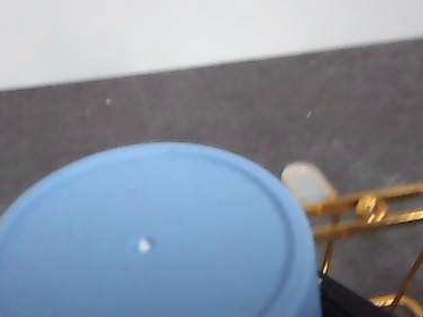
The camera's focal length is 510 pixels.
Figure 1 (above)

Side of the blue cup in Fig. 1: left.
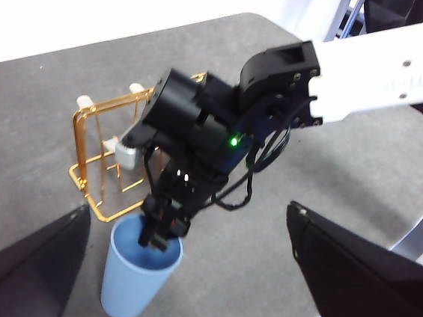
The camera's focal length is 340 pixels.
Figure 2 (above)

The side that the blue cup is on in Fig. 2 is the left.
